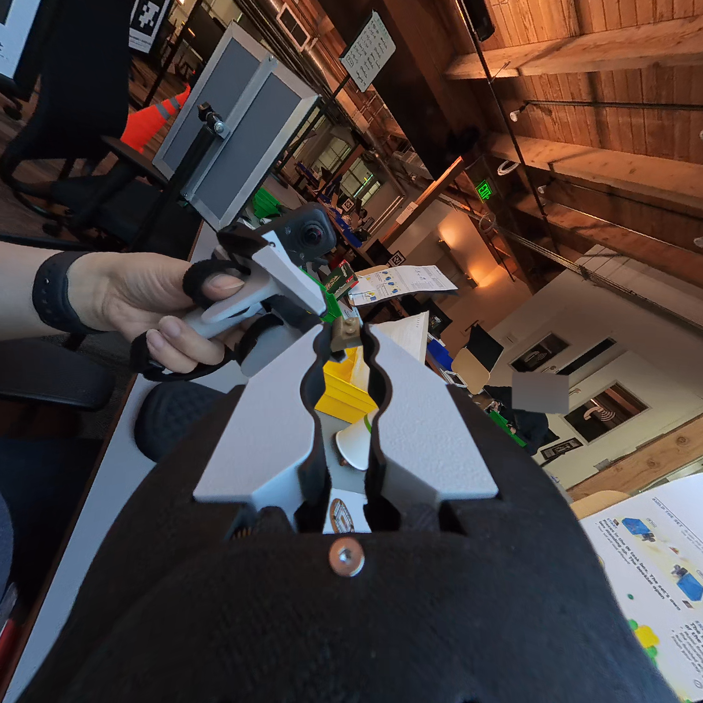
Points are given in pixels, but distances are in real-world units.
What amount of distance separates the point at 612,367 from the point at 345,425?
489.5cm

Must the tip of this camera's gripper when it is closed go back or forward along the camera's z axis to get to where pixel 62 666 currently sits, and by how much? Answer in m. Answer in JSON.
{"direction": "back", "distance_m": 0.111}

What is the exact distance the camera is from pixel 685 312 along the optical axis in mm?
3658

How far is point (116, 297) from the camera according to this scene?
219 millimetres

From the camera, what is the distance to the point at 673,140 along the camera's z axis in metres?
2.682

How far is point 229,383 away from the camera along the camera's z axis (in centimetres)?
49.4

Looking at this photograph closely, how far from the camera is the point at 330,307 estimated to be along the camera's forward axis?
1.021m

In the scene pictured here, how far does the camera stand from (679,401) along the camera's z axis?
3471mm

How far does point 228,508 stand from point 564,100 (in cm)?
492.0

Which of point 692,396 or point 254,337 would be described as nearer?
point 254,337

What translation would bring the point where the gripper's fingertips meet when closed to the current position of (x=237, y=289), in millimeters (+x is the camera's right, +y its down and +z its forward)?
(-66, -24, 21)

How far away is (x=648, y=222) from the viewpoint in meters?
3.631

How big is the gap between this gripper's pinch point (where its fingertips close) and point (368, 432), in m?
0.424

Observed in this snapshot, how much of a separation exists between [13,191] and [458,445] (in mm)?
2167

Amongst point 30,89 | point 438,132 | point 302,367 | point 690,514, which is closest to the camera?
point 302,367

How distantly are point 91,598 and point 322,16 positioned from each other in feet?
24.082

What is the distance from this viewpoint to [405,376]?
99 millimetres

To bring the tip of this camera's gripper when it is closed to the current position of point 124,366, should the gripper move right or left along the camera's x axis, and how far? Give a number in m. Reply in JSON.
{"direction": "left", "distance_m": 0.901}

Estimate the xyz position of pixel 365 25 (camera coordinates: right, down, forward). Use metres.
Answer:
(0.086, -2.034, 1.840)

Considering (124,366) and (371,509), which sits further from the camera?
(124,366)

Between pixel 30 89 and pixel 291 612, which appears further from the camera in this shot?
pixel 30 89

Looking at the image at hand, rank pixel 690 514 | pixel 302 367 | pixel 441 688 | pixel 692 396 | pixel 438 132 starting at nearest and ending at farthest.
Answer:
pixel 441 688 → pixel 302 367 → pixel 690 514 → pixel 692 396 → pixel 438 132

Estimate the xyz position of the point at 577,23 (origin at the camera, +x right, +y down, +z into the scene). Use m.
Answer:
(1.972, -2.864, 2.573)

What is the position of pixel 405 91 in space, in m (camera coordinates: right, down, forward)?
(0.771, -3.740, 4.241)

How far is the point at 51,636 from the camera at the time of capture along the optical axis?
201 mm

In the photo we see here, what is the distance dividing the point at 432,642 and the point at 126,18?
174.6 centimetres

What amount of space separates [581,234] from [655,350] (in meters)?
1.914
